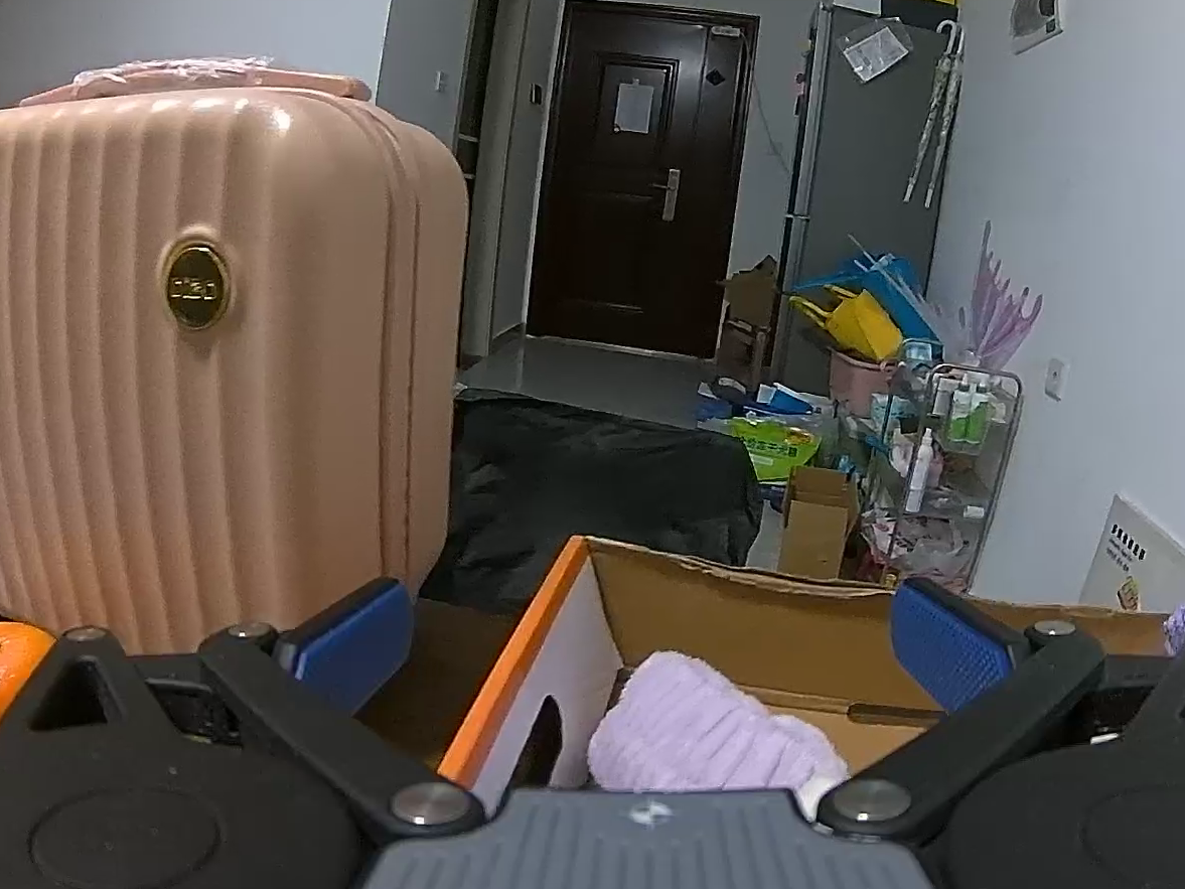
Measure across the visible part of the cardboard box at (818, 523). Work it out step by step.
Physical size ≈ 17.8 cm
Edges: (784, 520), (853, 527)
Size in pixels = √((853 - 784)² + (527 - 520)²) = 69 px
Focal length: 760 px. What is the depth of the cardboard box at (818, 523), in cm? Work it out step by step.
Depth = focal length × physical size / size in pixels = 760 × 17.8 / 69 = 196.1 cm
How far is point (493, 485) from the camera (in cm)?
106.2
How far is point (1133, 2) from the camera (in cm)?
117.0
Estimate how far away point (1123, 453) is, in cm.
119.1
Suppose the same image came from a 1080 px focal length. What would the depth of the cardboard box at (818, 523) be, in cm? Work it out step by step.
Depth = focal length × physical size / size in pixels = 1080 × 17.8 / 69 = 278.6 cm
